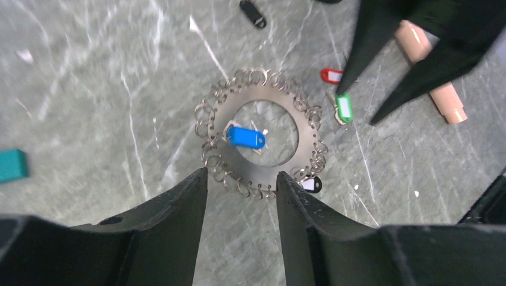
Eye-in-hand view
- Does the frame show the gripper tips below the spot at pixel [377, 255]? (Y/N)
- N
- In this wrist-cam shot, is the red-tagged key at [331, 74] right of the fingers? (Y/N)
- Y
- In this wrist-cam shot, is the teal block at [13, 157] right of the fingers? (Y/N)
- N
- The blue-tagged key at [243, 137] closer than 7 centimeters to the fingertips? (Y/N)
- N
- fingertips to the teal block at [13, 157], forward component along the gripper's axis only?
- roughly 4.7 centimeters
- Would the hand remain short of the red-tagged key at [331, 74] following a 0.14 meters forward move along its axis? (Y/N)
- Y
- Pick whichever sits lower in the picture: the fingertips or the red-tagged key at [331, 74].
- the fingertips
